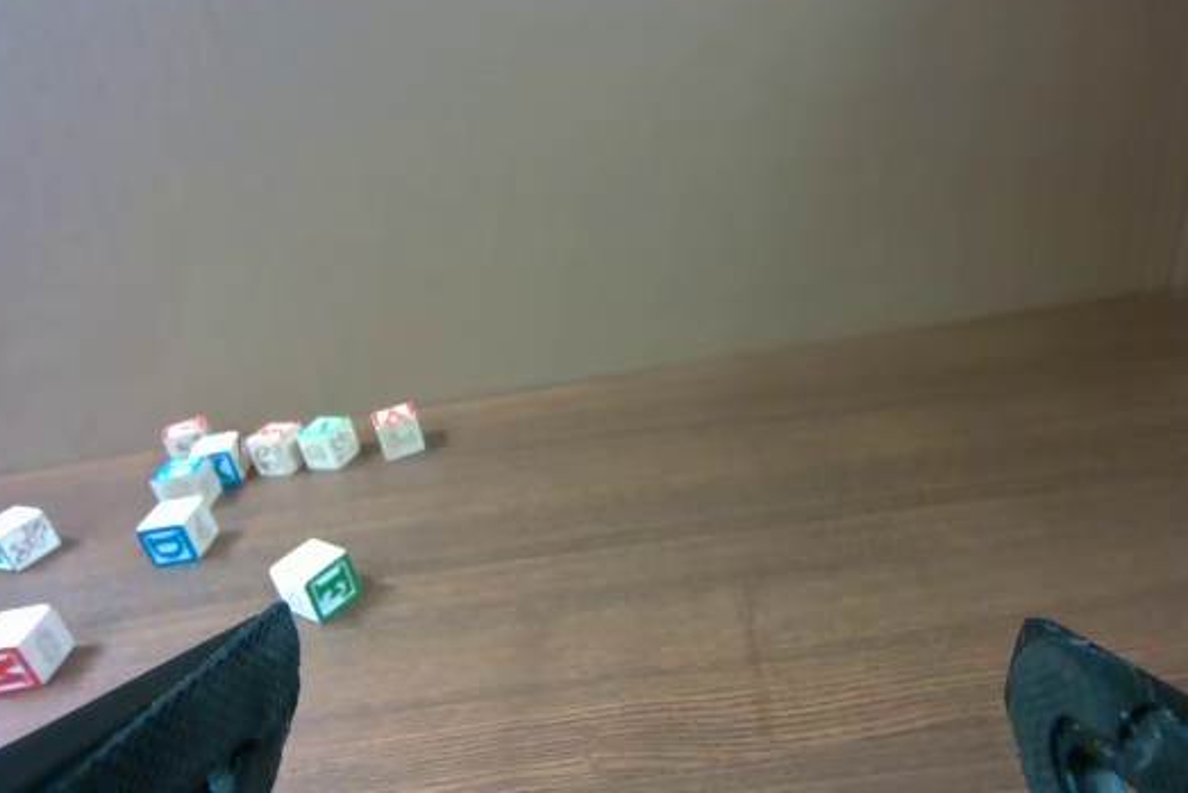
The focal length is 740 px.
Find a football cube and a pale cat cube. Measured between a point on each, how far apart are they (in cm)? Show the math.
Football cube: at (314, 576), depth ≈ 38.9 cm
Pale cat cube: at (396, 421), depth ≈ 55.0 cm
Gap in the image plane ≈ 7.4 cm
Depth gap = 55.0 - 38.9 = 16.1 cm
Total distance = sqrt(gap in the image plane^2 + depth gap^2) = sqrt(7.4^2 + 16.1^2) = 17.7 cm
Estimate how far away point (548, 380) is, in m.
0.645
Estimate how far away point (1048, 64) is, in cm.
58.3
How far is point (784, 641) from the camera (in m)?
0.344
